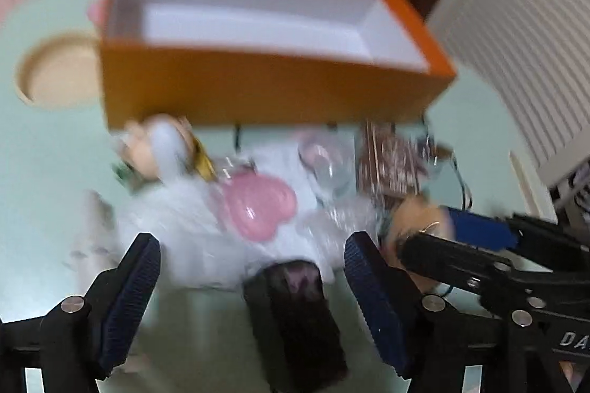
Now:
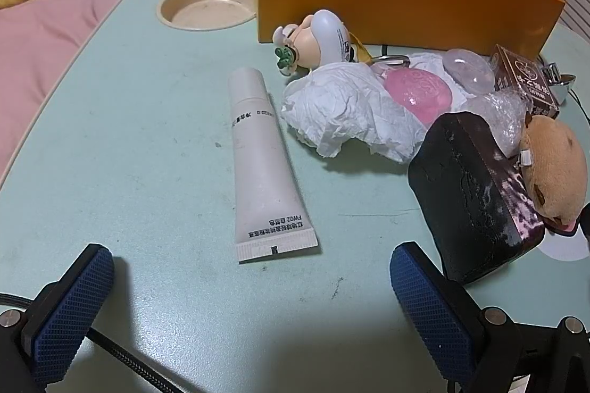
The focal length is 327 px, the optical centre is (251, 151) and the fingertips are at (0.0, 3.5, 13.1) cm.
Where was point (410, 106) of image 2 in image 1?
[244, 224]
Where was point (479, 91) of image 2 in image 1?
[332, 188]
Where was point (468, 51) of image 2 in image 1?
[332, 136]
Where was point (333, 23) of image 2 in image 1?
[172, 142]
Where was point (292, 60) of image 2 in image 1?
[130, 176]
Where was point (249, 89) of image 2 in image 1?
[86, 222]
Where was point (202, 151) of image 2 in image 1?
[53, 270]
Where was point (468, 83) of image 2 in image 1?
[322, 175]
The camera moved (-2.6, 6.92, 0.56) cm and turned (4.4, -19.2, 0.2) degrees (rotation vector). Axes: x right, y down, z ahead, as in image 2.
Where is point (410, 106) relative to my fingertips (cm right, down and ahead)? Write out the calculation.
Same point in image 1: (244, 224)
Lens distortion: significant, but it mostly cancels in the depth
Corrected for the turn = (244, 224) rotated by (-4.4, 19.2, -0.2) degrees = (359, 255)
Disparity in y = 255 - 106 = 149 px
Pixels from centre = 255 - 151 = 104 px
Depth = (focal length × move down - pixels from centre × move ahead) / disparity = (327 × 6.92 - 104 × 0.56) / 149 = (2262.84 - 58.24) / 149 = 2204.6 / 149 = 14.8 cm
Right of the camera ≈ 7.9 cm
Down from the camera ≈ -2.3 cm
From the fingertips = (right, down, depth) - fingertips = (7.9, -2.3, 14.8) - (0.0, 3.5, 13.1) = (7.9, -5.8, 1.7) cm
Would closing now pinch that exact spot? no
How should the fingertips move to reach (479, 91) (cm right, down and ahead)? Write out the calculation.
Same point in image 1: (332, 188)
Lens distortion: too large to triangulate
Depth by eye ≈ 15.6 cm
Right of the camera ≈ 13.4 cm
Down from the camera ≈ -3.5 cm
From the fingertips = (right, down, depth) - fingertips = (13.4, -3.5, 15.6) - (0.0, 3.5, 13.1) = (13.4, -7.0, 2.5) cm
Would closing now pinch that exact spot? no
